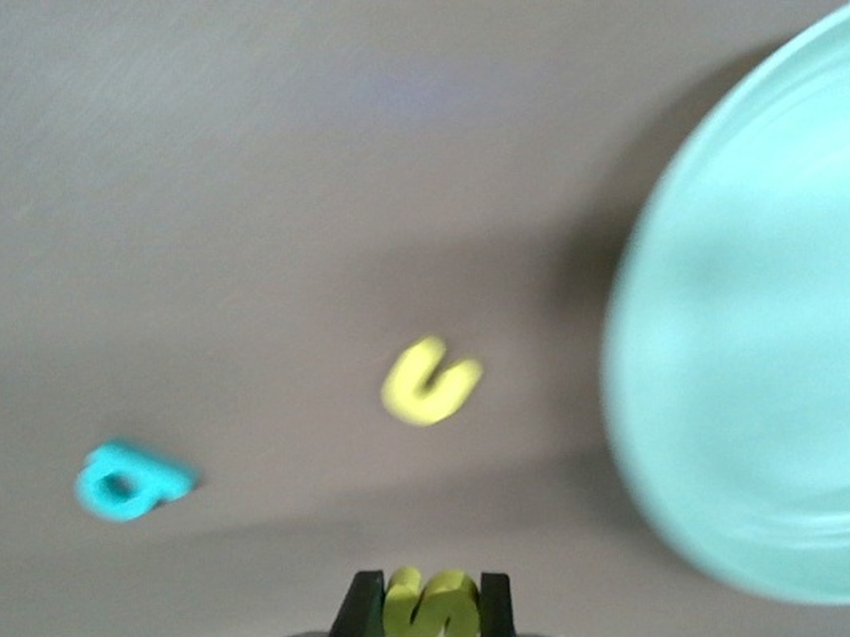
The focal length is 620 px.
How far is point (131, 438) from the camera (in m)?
0.207
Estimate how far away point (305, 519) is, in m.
0.222
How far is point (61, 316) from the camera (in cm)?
19.3
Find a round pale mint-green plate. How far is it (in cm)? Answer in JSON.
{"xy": [793, 352], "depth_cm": 21.0}
